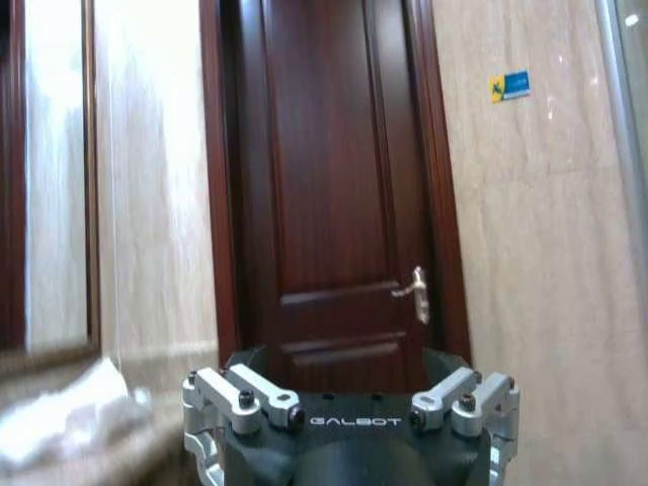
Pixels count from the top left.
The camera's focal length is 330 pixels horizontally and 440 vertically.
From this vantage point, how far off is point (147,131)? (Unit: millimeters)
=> I'd say 1178 mm.
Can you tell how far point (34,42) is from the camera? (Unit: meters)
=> Its depth is about 1.221 m.
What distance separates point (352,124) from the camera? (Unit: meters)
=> Roughly 1.176 m.
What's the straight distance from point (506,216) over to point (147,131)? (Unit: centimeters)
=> I'd say 124.7 cm.
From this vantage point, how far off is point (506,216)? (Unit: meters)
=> It's about 1.028 m away.
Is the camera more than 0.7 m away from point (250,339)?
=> Yes
